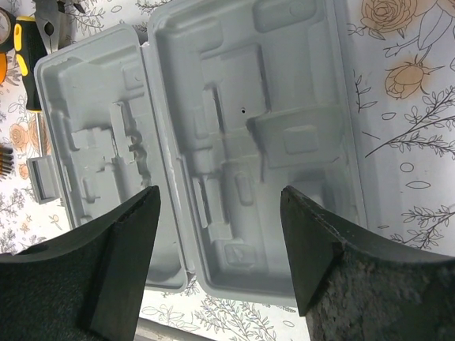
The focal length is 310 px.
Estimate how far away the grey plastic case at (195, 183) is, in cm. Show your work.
Actual size ≈ 19.8 cm
Edges: (172, 1), (210, 294)
Apparent size = √((210 - 172)² + (294 - 1)²) = 295 px
Depth = focal length × actual size / apparent size = 310 × 19.8 / 295 = 20.8 cm
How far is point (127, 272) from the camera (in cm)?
10.1
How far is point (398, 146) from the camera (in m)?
0.171
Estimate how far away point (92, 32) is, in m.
0.259
